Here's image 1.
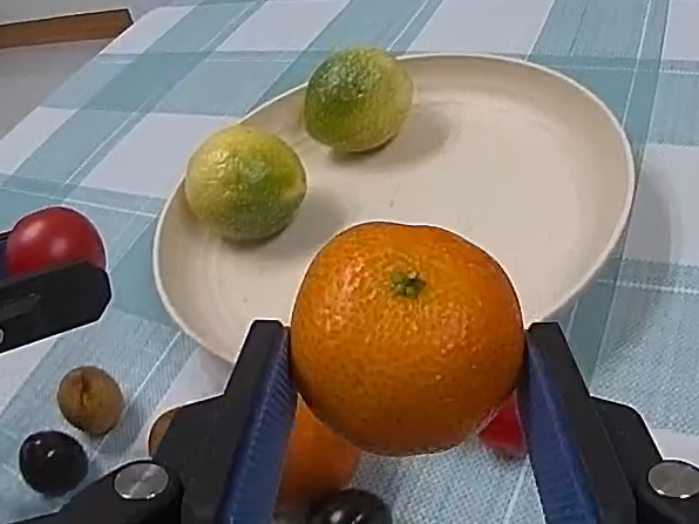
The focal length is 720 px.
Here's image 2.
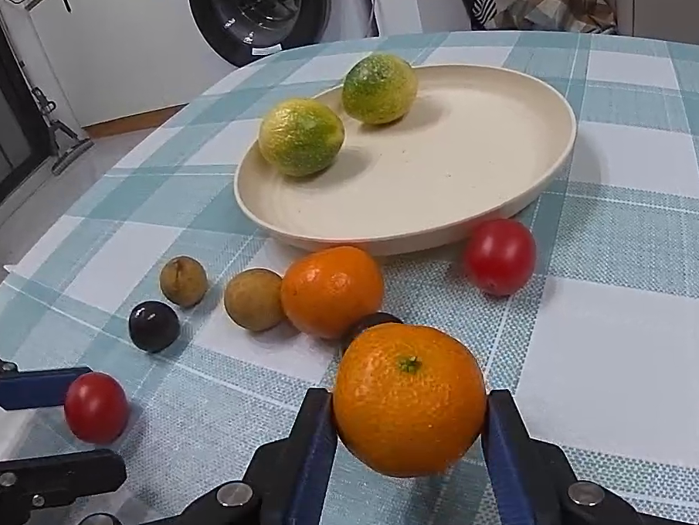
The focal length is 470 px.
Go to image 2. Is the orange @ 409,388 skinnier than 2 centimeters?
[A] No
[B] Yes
A

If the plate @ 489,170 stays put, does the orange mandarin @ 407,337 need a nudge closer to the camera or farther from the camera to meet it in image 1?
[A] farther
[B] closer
A

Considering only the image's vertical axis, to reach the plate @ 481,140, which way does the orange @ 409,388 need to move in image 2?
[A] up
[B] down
A

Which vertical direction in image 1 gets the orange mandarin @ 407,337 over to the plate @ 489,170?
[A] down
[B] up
B

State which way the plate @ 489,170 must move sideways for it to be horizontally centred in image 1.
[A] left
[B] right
A

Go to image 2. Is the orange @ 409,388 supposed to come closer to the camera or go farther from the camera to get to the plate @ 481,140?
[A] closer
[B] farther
B

